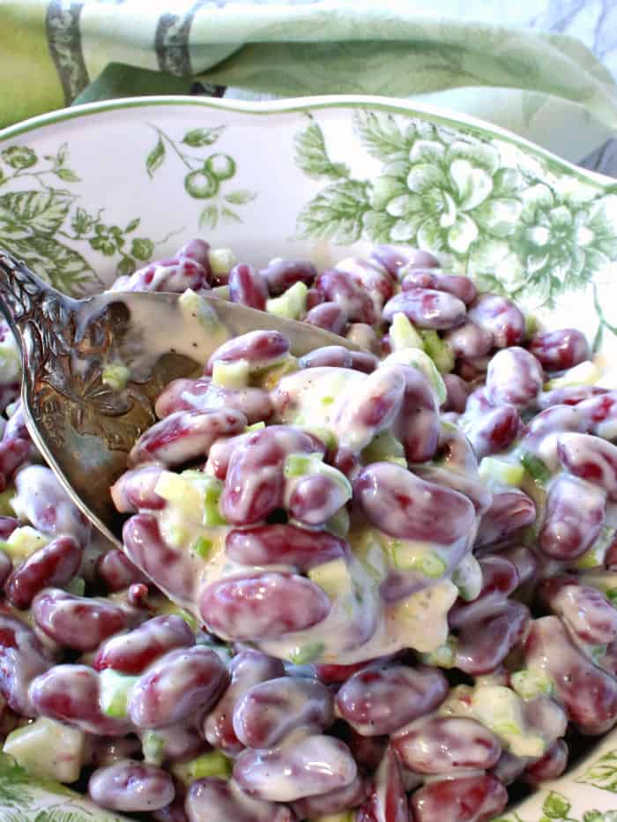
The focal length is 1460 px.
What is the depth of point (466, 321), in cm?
27.2
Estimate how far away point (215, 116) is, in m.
0.291
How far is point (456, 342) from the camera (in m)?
0.269
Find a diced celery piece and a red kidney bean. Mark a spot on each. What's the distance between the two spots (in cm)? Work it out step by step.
Diced celery piece: pixel (203, 767), depth ≈ 21.6 cm
Red kidney bean: pixel (263, 606), depth ≈ 19.8 cm
Difference across the image ≈ 2.8 cm
Depth difference = 21.6 − 19.8 = 1.8 cm
Distance = √(difference across the image² + depth difference²) = √(2.8² + 1.8²) = 3.3 cm
